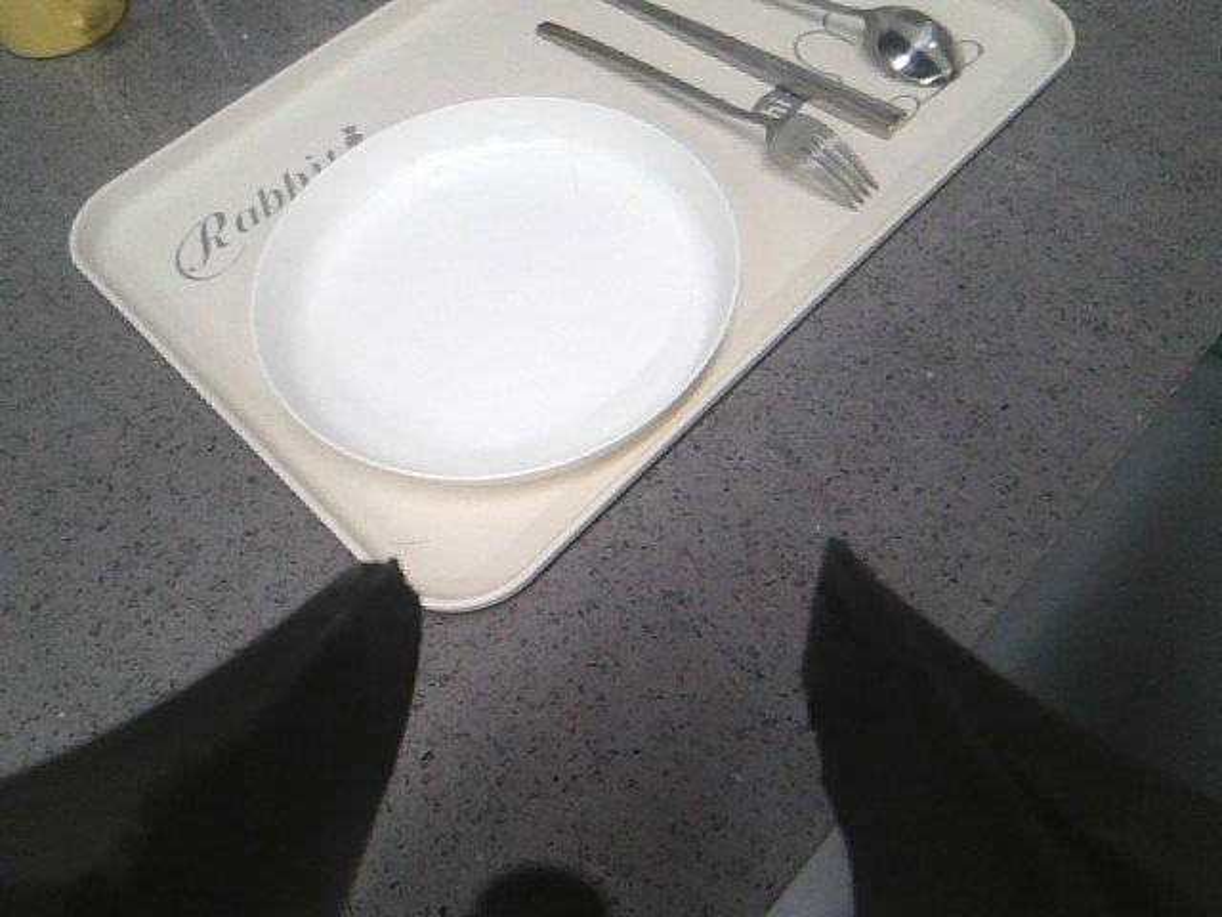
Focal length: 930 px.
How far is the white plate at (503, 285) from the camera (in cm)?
34.9
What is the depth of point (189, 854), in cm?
7.0
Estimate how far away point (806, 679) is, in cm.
12.3
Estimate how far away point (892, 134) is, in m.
0.394
